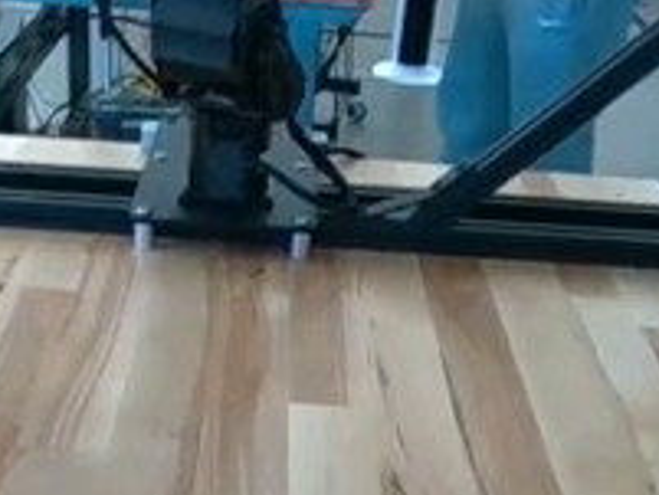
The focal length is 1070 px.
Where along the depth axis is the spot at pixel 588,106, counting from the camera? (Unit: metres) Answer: 0.722m.
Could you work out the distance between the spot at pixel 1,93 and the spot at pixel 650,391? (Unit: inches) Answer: 71.5in.
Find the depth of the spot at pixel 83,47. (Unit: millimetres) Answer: 2768mm.
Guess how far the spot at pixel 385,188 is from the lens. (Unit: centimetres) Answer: 79.6cm.
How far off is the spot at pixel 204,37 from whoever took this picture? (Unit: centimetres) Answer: 69.2cm.
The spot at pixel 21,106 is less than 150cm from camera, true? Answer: No.
